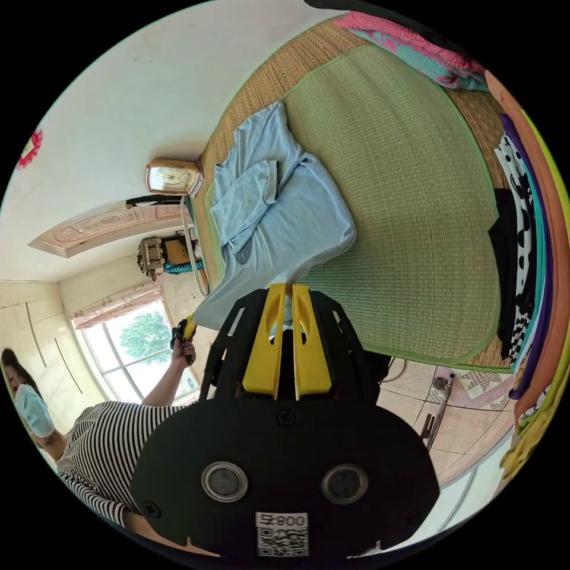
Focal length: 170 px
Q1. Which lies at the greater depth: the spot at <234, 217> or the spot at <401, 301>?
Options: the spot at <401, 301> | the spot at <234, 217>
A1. the spot at <234, 217>

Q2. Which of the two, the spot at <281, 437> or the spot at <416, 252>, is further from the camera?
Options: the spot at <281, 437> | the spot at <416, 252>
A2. the spot at <416, 252>

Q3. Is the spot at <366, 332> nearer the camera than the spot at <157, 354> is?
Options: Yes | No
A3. Yes

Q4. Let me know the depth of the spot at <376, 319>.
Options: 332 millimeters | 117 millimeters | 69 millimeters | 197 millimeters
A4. 332 millimeters

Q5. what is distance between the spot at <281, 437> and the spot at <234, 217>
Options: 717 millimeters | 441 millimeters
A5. 717 millimeters

